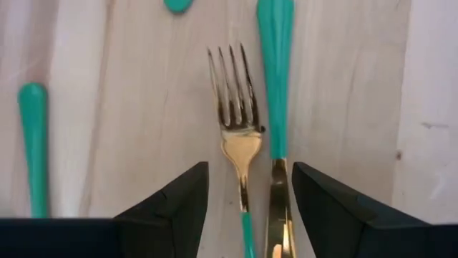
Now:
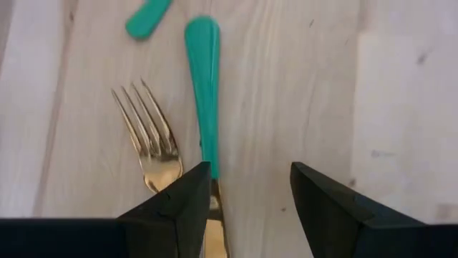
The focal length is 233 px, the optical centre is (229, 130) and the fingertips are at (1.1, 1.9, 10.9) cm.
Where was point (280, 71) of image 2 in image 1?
[321, 40]
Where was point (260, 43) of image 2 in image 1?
[300, 10]
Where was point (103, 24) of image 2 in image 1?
[142, 0]
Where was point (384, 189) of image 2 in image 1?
[436, 161]
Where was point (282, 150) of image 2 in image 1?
[324, 121]
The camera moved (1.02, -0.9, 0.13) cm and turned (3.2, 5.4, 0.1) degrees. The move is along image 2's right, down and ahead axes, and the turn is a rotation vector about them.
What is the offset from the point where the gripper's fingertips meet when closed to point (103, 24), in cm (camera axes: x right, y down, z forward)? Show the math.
Match in image 1: (142, 0)
Lens distortion: small
With the camera's turn undone = (142, 0) rotated by (-3.2, -5.4, -0.1) degrees = (119, 12)
Parallax in x = 119 - 103 = 16 px
Pixels from centre = 119 - 229 = -110 px
Depth = (focal length * move right - pixels from centre * move ahead) / parallax = (233 * 1.02 - (-110) * 0.13) / 16 = (237.66 - (-14.3)) / 16 = 251.96 / 16 = 15.7 cm
Right of the camera: about -8.6 cm
Down from the camera: about -7.3 cm
Offset = (right, down, depth) - fingertips = (-8.6, -7.3, 15.7) - (1.1, 1.9, 10.9) = (-9.7, -9.2, 4.8) cm
Would closing now pinch that exact spot? no
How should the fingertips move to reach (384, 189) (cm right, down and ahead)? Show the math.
Match in image 1: (436, 161)
Lens distortion: small
With the camera's turn undone = (436, 161) rotated by (-3.2, -5.4, -0.1) degrees = (401, 171)
Parallax in y = 171 - 189 = -18 px
Pixels from centre = 171 - 130 = 41 px
Depth = (focal length * move down - pixels from centre * move ahead) / parallax = (233 * (-0.9) - 41 * 0.13) / (-18) = (-209.7 - 5.33) / (-18) = -215.03 / (-18) = 11.9 cm
Right of the camera = (x - centre x) * depth / focal length = (384 - 229) * 11.9 / 233 = 7.9 cm
Down from the camera = (y - centre y) * depth / focal length = (189 - 130) * 11.9 / 233 = 3.0 cm
Offset = (right, down, depth) - fingertips = (7.9, 3.0, 11.9) - (1.1, 1.9, 10.9) = (6.8, 1.1, 1.0) cm
Would closing now pinch that exact spot? no
